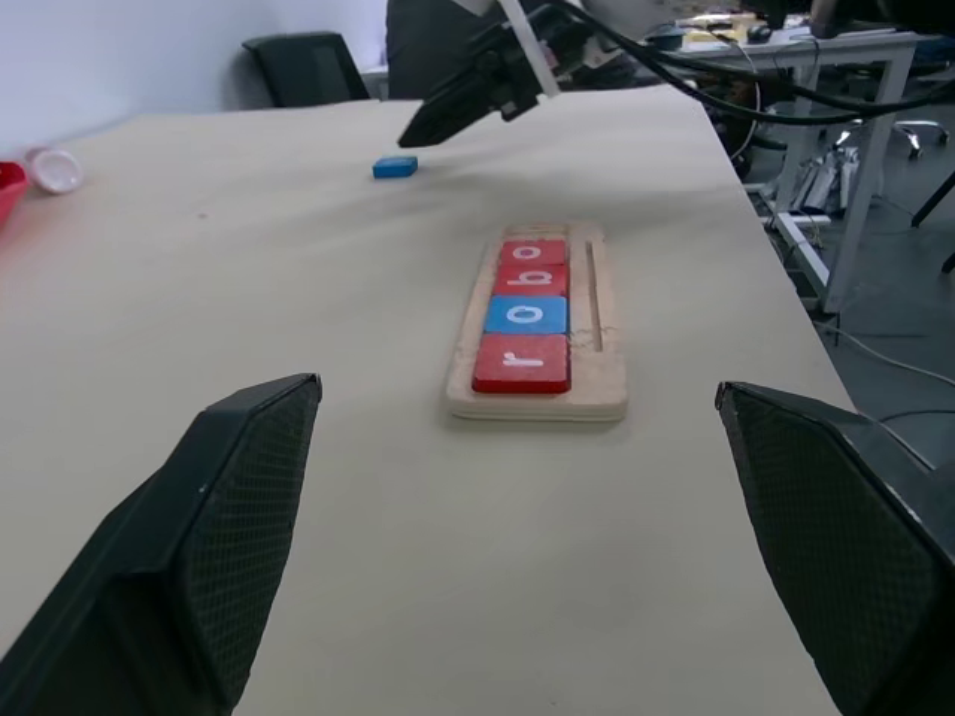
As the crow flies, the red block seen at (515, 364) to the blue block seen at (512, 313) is thirty-six millimetres.
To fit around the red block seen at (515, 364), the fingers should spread thirty-one millimetres.
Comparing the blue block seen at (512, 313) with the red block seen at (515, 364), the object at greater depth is the blue block.
